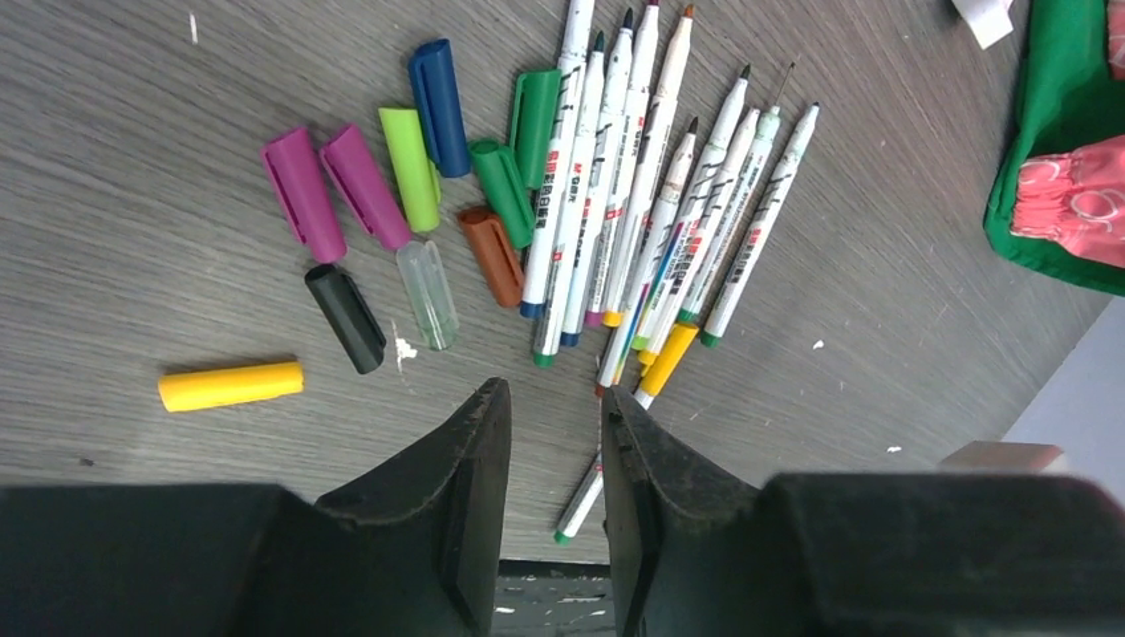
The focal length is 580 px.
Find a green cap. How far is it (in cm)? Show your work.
Location: (536, 85)
Endpoints: (522, 183), (540, 70)
Span in pixels = √((540 − 522)² + (183 − 70)²) = 114 px
Actual span ≈ 3.8 cm
Depth = focal length × actual span ÷ span in pixels = 580 × 3.8 ÷ 114 = 19.3 cm
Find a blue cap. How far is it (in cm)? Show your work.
Location: (431, 63)
Endpoints: (427, 44), (450, 176)
Span in pixels = √((450 − 427)² + (176 − 44)²) = 134 px
Actual span ≈ 4.0 cm
Depth = focal length × actual span ÷ span in pixels = 580 × 4.0 ÷ 134 = 17.3 cm
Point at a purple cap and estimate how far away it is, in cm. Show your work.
Location: (345, 155)
Endpoints: (335, 135), (393, 250)
Span in pixels = √((393 − 335)² + (250 − 135)²) = 129 px
Actual span ≈ 4.1 cm
Depth = focal length × actual span ÷ span in pixels = 580 × 4.1 ÷ 129 = 18.4 cm
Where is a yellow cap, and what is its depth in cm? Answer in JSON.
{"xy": [200, 390], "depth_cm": 18.3}
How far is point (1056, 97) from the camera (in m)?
0.370
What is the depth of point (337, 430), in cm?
22.6
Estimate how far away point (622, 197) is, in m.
0.232
